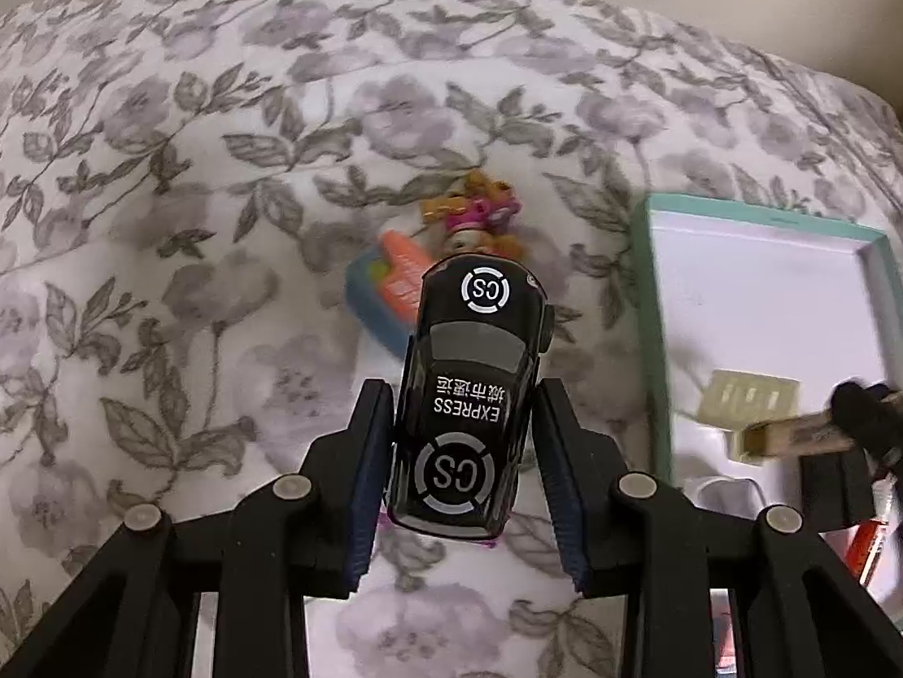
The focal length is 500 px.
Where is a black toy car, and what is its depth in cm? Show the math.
Location: (473, 399)
Opposite edges: (400, 382), (531, 410)
Apparent span = sqrt((531 - 400)^2 + (410 - 382)^2) = 134 px
Physical span: about 3.0 cm
Depth = focal length * physical span / apparent span = 500 * 3.0 / 134 = 11.2 cm
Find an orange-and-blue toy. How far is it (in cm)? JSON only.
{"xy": [391, 289], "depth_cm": 21.3}
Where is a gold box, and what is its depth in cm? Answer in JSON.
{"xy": [798, 431], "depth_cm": 14.4}
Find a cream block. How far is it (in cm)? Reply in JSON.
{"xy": [753, 399], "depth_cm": 20.5}
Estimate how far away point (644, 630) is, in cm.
4.7
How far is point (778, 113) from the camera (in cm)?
36.8
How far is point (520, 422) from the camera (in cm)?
10.8
